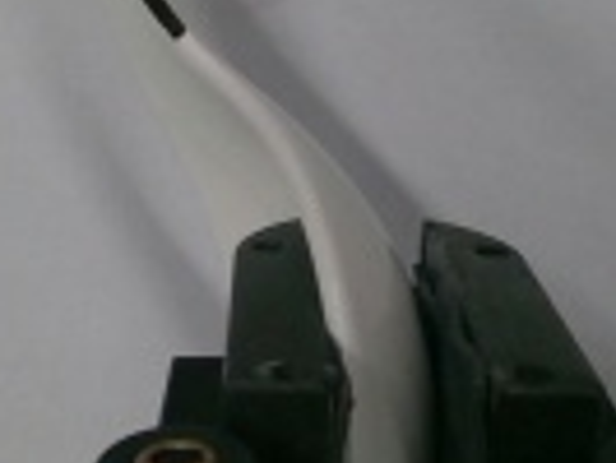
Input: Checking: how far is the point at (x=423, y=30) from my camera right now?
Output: About 0.155 m from the camera.
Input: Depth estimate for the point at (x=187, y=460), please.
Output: Roughly 0.072 m from the viewpoint.
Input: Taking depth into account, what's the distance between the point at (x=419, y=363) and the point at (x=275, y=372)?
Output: My estimate is 0.020 m.
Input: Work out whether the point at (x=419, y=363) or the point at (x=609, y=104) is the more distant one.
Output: The point at (x=609, y=104) is the more distant one.
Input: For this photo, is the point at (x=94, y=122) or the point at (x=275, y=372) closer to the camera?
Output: That's the point at (x=275, y=372).
